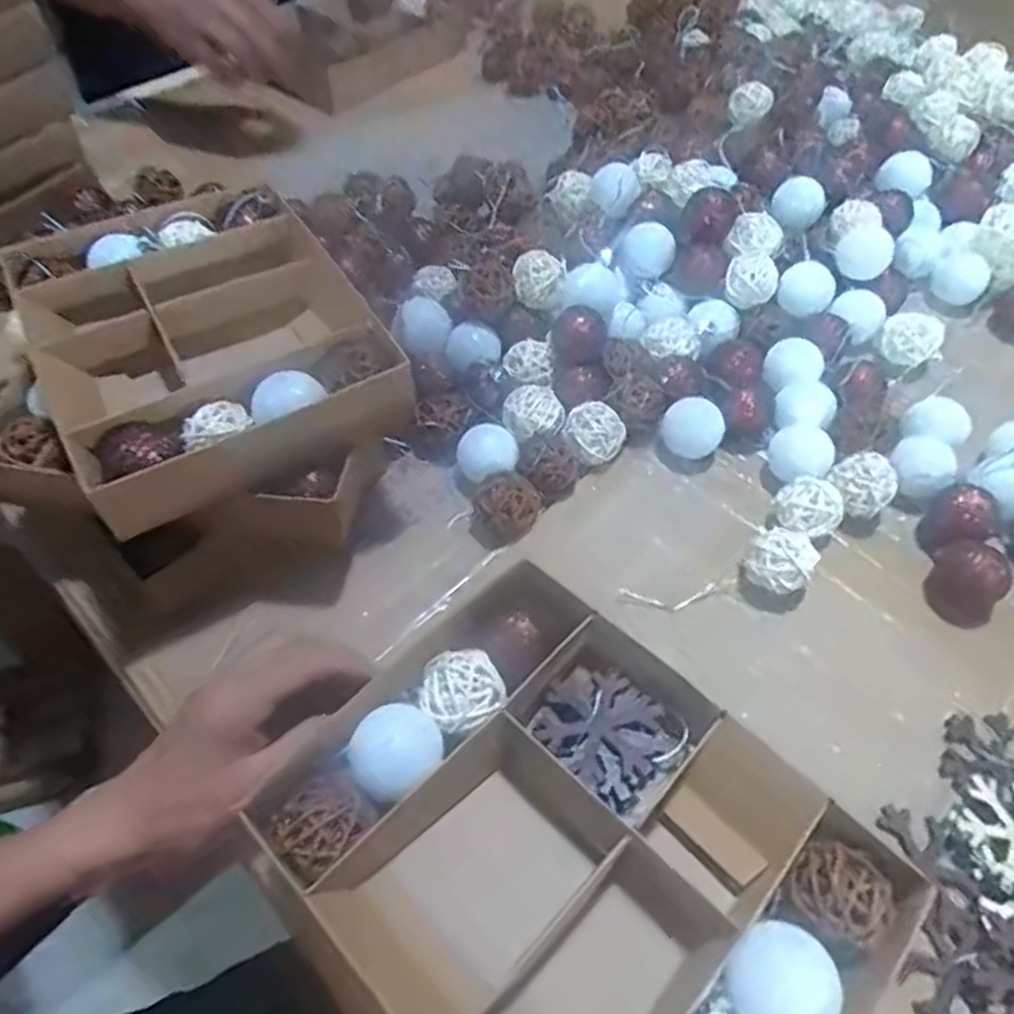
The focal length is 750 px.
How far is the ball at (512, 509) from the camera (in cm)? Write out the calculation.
Edge pixels: (505, 472), (505, 545)
Real span: about 4.4 cm
Apparent span = 545 - 472 = 73 px
Depth = focal length * real span / apparent span = 750 * 4.4 / 73 = 45.2 cm
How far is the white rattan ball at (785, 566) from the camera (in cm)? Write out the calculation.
Edge pixels: (745, 551), (811, 580)
Real span: about 4.1 cm
Apparent span = sqrt((811 - 745)^2 + (580 - 551)^2) = 72 px
Depth = focal length * real span / apparent span = 750 * 4.1 / 72 = 42.7 cm
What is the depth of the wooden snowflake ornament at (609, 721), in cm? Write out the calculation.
Edge pixels: (540, 698), (651, 779)
Real span: about 6.0 cm
Apparent span = sqrt((651 - 540)^2 + (779 - 698)^2) = 137 px
Depth = focal length * real span / apparent span = 750 * 6.0 / 137 = 32.8 cm
